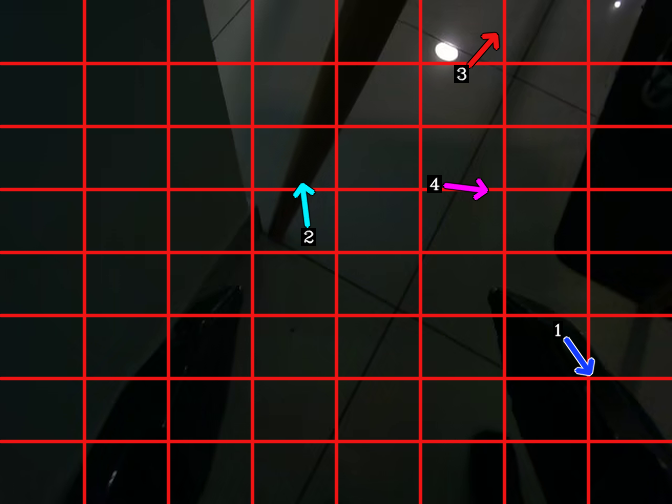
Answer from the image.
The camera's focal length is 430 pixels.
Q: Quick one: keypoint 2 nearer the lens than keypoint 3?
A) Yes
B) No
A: A
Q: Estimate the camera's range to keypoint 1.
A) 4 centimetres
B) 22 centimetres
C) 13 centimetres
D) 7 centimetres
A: D
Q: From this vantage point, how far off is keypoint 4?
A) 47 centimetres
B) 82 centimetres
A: B
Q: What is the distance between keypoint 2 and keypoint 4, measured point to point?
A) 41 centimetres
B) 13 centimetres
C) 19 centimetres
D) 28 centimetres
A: A
